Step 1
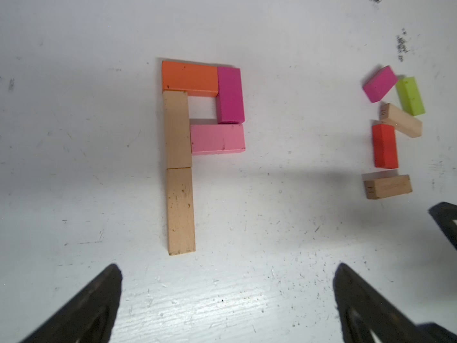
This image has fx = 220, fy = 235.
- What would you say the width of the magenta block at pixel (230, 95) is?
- ~3.1 centimeters.
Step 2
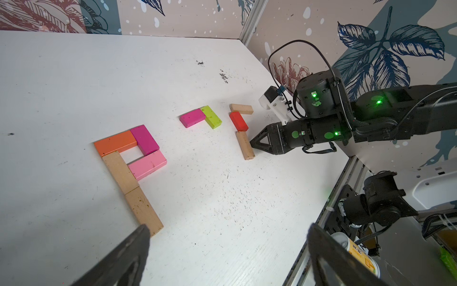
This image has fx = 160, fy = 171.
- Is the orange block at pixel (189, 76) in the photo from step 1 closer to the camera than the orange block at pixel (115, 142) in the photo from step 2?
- Yes.
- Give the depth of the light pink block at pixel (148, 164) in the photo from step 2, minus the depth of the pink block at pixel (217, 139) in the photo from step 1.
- 6.2 centimeters.
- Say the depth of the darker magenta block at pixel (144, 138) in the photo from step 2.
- ~31.7 centimeters.
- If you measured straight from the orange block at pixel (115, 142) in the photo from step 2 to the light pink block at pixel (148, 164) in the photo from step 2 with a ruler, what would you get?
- ~6.9 centimeters.
